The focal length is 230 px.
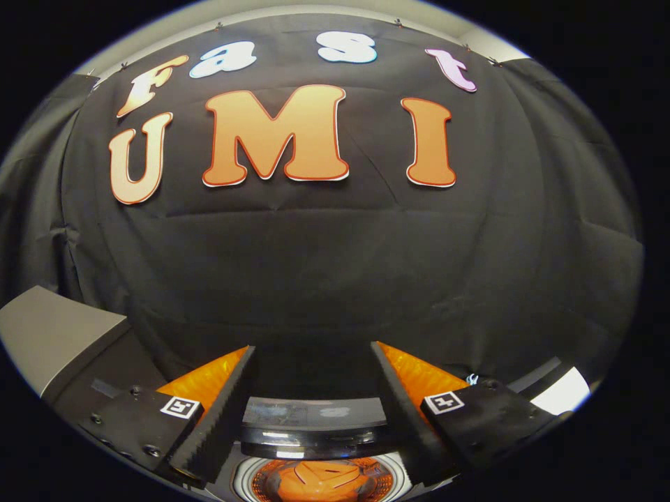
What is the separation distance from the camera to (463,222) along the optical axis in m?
0.606

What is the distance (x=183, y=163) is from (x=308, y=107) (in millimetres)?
387

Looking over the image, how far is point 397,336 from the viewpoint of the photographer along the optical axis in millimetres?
702

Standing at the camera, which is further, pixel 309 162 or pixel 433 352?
pixel 433 352

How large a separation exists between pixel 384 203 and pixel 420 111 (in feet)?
1.134

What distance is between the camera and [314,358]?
693 millimetres

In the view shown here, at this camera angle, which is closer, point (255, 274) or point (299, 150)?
point (299, 150)

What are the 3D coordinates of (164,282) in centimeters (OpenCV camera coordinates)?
(-56.1, 11.3, 59.8)

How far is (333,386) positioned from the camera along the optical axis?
0.743 meters

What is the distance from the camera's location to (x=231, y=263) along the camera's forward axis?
589mm

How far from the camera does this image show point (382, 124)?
0.510m

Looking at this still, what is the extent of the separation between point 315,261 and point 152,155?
2.102ft

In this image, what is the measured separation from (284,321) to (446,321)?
0.558 m

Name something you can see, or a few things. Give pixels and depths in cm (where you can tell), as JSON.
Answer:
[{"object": "small square black-and-white marker", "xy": [179, 407], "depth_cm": 5.2}, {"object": "grey slanted panel", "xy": [49, 335]}, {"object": "washing machine lid", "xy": [314, 425]}]

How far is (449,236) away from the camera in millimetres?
615

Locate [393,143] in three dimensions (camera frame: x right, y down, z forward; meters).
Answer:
(0.161, -0.324, 0.527)

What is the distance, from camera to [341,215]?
22.53 inches

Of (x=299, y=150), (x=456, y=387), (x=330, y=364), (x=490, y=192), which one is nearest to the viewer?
(x=456, y=387)
